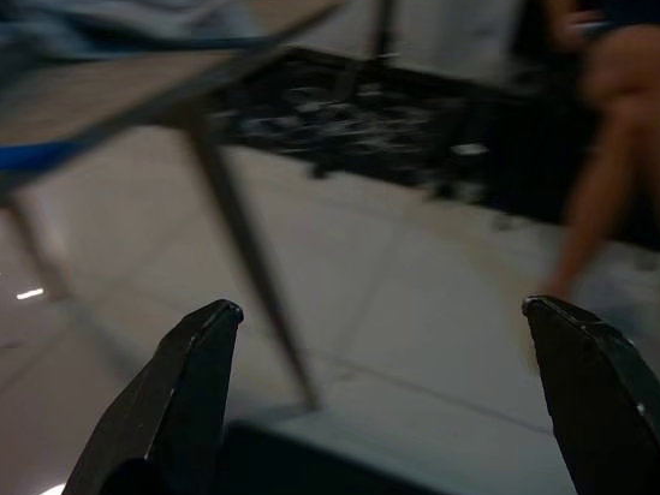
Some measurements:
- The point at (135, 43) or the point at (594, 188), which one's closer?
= point at (135, 43)
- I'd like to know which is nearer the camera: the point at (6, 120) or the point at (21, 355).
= point at (6, 120)
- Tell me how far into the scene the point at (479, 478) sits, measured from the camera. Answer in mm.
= 790
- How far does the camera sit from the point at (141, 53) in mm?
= 358
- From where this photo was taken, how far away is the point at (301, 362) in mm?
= 802
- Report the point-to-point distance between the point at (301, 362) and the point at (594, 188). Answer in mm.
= 645
